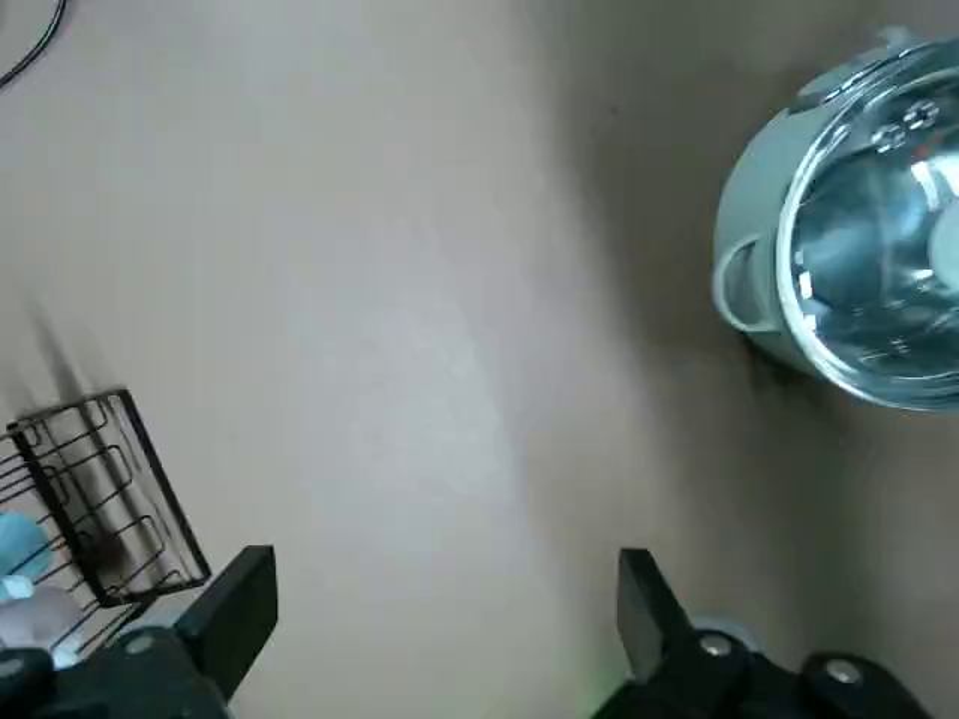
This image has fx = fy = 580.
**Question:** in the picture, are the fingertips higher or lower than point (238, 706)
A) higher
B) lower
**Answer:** A) higher

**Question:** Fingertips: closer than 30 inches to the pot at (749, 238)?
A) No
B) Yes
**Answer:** B) Yes

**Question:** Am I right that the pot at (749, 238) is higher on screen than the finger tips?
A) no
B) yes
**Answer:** B) yes

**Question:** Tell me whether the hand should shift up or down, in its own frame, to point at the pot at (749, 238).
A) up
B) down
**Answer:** A) up

